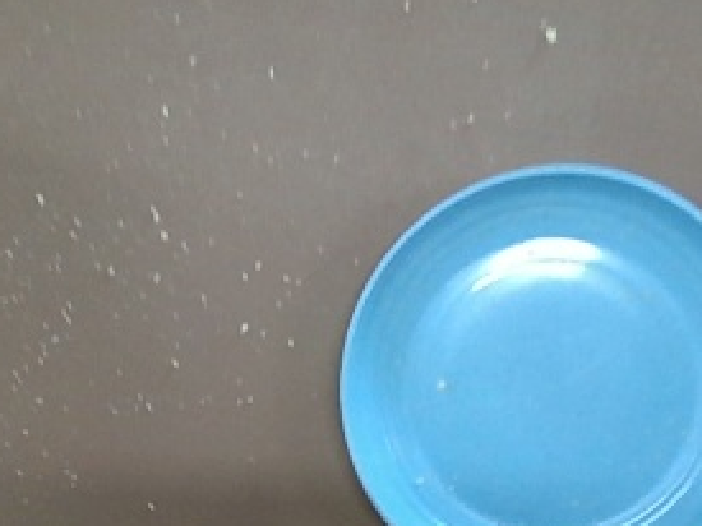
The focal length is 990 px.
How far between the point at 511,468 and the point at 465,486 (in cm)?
2.3

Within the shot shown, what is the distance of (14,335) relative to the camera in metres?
0.467

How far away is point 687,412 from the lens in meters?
0.453

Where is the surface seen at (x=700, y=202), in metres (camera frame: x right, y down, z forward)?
(0.163, -0.027, 0.467)

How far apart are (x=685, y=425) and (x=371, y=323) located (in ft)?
0.507

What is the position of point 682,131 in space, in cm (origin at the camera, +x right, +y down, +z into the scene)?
(15.3, -6.0, 46.7)

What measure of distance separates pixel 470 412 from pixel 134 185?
7.42 inches

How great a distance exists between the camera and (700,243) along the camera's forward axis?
445mm

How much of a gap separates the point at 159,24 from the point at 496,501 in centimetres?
26.9

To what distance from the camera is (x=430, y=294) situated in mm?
457

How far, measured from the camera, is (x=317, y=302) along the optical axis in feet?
1.532

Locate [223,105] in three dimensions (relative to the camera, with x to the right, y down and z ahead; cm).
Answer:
(-5.8, -7.0, 46.8)

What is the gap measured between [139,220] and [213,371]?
78 mm

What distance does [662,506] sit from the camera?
1.478 ft

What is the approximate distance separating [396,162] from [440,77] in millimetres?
43

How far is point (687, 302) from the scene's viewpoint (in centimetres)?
45.2

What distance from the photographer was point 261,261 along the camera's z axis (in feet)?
1.533

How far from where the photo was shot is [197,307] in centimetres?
46.7
